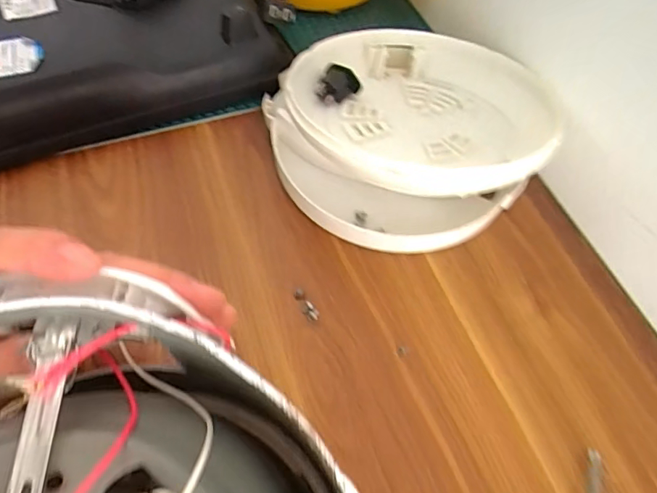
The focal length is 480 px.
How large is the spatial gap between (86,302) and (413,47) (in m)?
0.374

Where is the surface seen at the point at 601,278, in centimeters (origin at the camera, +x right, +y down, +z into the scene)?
(21.2, 2.5, 37.2)

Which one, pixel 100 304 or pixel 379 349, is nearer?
pixel 100 304

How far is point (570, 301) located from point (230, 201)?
274mm

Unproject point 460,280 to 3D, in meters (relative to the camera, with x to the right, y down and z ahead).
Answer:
(0.099, 0.025, 0.356)

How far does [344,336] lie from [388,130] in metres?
0.163

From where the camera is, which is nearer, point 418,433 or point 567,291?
point 418,433

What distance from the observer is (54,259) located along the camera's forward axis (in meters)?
0.164

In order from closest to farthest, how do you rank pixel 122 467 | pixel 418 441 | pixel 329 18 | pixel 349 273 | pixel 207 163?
pixel 122 467 < pixel 418 441 < pixel 349 273 < pixel 207 163 < pixel 329 18

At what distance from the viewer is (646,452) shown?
307 mm

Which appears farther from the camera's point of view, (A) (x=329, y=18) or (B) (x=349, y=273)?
(A) (x=329, y=18)

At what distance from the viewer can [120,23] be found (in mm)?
421

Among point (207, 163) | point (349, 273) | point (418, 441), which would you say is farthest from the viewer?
point (207, 163)

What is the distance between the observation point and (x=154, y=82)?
401 millimetres

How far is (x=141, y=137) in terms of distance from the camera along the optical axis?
1.362 feet

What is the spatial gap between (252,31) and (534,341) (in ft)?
1.126

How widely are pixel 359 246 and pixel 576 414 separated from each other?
187mm

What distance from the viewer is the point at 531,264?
371 mm

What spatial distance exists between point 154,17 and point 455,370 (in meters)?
0.391

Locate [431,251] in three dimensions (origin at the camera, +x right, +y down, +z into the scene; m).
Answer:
(0.080, 0.004, 0.368)

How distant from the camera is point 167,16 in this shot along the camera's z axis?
1.422ft

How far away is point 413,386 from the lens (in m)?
0.318

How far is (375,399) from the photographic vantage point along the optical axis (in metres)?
0.310
